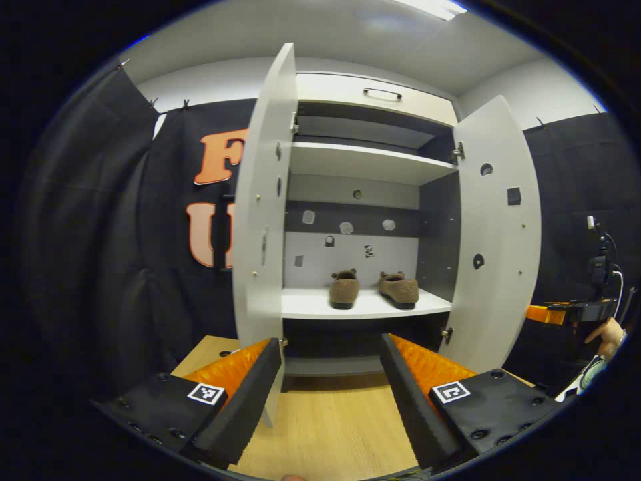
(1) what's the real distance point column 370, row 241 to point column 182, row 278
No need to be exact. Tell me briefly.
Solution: Close to 863 mm.
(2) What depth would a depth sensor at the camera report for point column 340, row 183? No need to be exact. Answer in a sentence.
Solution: The depth is 753 mm.
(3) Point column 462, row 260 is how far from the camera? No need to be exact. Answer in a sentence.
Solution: It's about 491 mm away.
